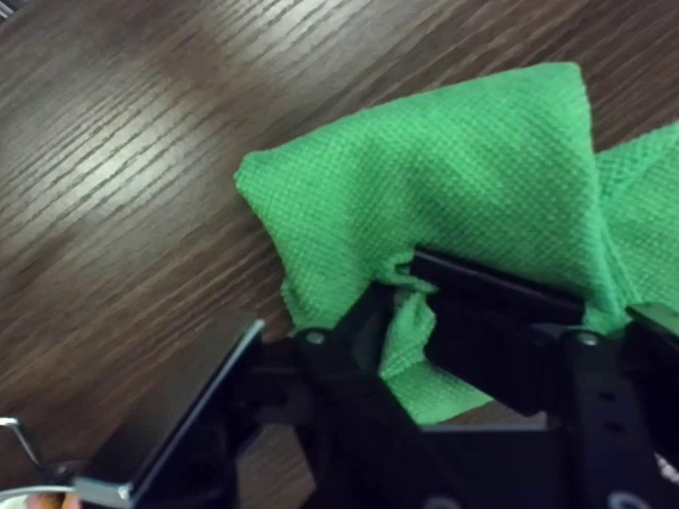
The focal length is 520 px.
Operator: Estimate depth: the spot at x=172, y=371. Use mm. Return JSON.
Robot: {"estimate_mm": 109}
Operator: The spot at x=52, y=254 is how far from the camera? Use mm. Return JSON.
Robot: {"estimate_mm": 165}
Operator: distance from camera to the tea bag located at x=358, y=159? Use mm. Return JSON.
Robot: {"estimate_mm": null}
